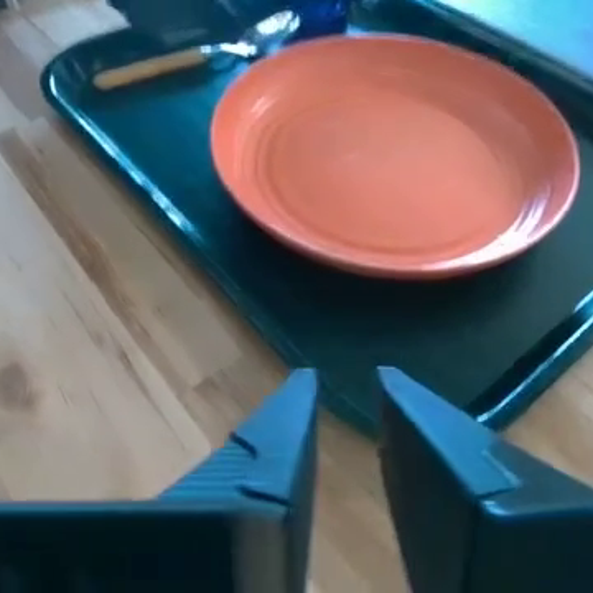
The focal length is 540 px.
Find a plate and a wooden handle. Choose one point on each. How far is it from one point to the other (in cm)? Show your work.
Plate: pixel (397, 154), depth ≈ 40.2 cm
Wooden handle: pixel (170, 63), depth ≈ 47.0 cm
Difference in the image plane ≈ 21.2 cm
Depth difference = 47.0 - 40.2 = 6.8 cm
Distance = √(difference in the image plane² + depth difference²) = √(21.2² + 6.8²) = 22.3 cm
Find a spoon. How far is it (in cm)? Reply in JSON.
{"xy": [262, 38], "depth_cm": 49.7}
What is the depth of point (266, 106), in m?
0.410
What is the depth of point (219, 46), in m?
0.492
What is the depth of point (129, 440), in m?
0.270
